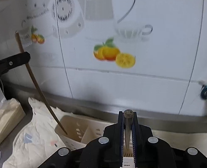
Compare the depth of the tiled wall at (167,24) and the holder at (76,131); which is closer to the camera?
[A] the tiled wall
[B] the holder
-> A
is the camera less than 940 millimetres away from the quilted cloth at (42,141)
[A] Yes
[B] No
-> A
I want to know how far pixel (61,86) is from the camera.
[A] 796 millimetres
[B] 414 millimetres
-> B
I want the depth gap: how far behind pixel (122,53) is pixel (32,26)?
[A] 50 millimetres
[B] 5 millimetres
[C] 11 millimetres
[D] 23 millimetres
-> A
